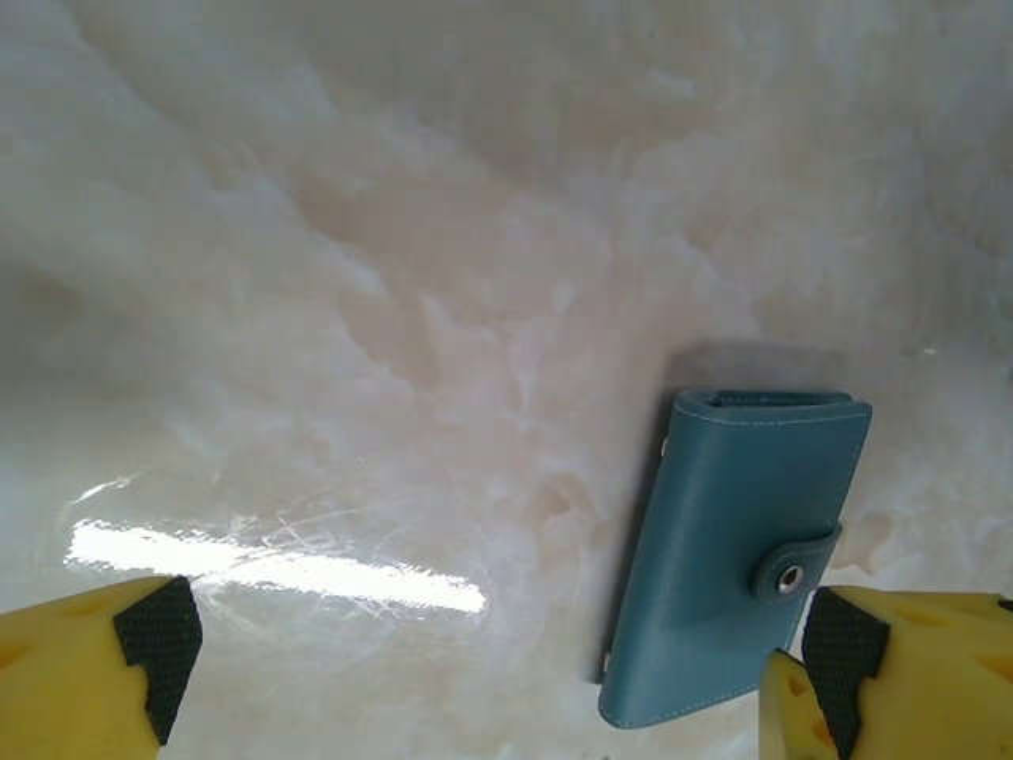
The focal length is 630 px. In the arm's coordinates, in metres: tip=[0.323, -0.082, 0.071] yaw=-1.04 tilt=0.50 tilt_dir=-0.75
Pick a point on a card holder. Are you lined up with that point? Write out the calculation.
Card holder: pixel (736, 554)
Where the gripper would land: (383, 463)
Gap right in the image ≈ 0.095 m
Gap up in the image ≈ -0.040 m
Image right, in the arm's axes = (cos(yaw), sin(yaw)) = (cos(-1.04), sin(-1.04)) = (0.506, -0.862)
Image up, in the arm's axes = (-sin(yaw), cos(yaw)) = (0.862, 0.506)
Move = gap right * image right + gap up * image up = 0.095 * (0.506, -0.862) + (-0.040) * (0.862, 0.506) = (0.014, -0.102) m
New position = tip + move = (0.323, -0.082) + (0.014, -0.102) = (0.337, -0.184) m
Length of the move = sqrt(0.014^2 + (-0.102)^2) = 0.103 m
Lined up (within 0.02 m)? 0.103 >= 0.02, so no
